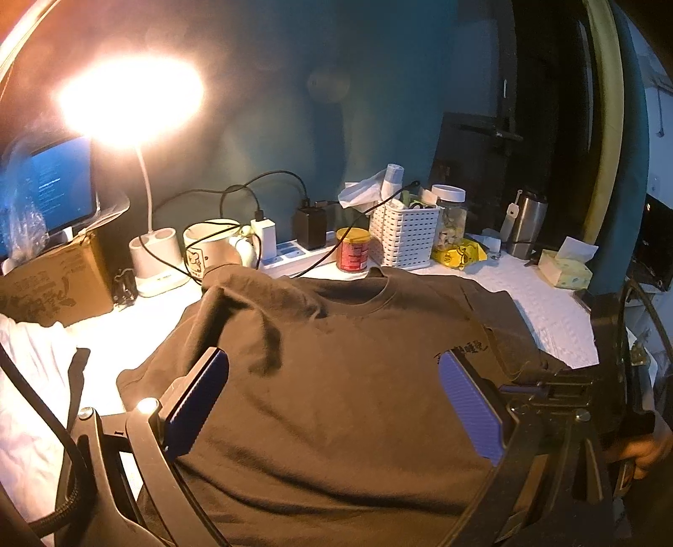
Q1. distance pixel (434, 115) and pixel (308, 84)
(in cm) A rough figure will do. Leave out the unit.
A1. 21

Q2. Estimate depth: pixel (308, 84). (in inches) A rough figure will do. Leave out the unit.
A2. 12

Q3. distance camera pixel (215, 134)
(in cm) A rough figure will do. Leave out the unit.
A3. 32

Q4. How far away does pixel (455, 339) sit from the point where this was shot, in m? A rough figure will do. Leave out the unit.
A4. 0.30

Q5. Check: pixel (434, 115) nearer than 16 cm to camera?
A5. nope

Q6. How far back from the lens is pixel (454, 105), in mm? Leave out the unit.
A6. 475

